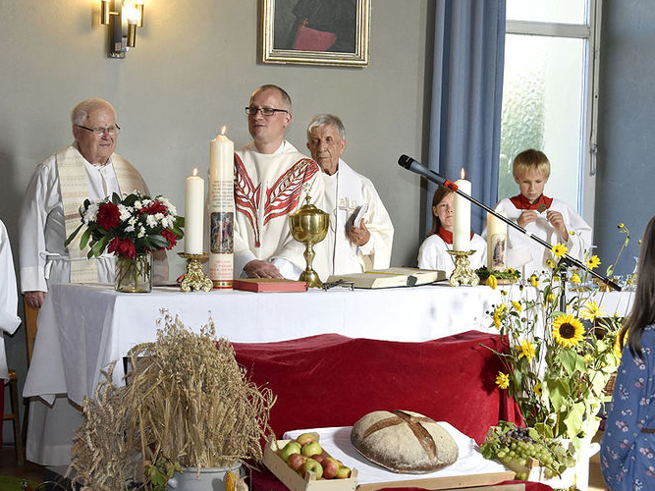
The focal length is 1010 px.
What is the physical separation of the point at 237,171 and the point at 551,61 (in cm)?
379

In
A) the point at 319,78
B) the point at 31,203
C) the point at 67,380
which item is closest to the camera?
the point at 67,380

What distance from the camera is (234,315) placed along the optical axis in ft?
11.2

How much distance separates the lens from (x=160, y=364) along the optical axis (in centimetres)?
306

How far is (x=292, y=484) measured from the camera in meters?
3.04

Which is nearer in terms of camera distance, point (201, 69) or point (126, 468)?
point (126, 468)

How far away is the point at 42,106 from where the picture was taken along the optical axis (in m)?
6.03

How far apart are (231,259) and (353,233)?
1592 mm

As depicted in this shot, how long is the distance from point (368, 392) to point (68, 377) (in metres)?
1.11

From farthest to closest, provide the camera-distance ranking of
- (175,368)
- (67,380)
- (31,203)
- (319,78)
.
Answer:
(319,78), (31,203), (67,380), (175,368)

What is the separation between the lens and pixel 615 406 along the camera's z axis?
243 cm

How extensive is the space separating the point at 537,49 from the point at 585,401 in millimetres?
3895

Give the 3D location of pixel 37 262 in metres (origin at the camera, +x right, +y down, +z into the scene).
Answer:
(-1.53, 0.09, 5.26)

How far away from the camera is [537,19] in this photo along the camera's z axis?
7331mm

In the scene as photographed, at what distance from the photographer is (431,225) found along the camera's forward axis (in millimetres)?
6640

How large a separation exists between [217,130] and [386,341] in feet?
10.4

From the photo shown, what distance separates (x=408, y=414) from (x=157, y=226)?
1033mm

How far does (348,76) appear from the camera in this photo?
260 inches

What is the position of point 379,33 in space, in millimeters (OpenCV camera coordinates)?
(342, -1393, 6672)

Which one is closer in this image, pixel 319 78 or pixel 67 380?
pixel 67 380

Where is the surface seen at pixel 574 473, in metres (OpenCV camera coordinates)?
(0.99, 0.91, 4.06)

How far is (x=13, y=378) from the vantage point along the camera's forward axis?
17.9 ft

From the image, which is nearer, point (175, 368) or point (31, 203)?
point (175, 368)
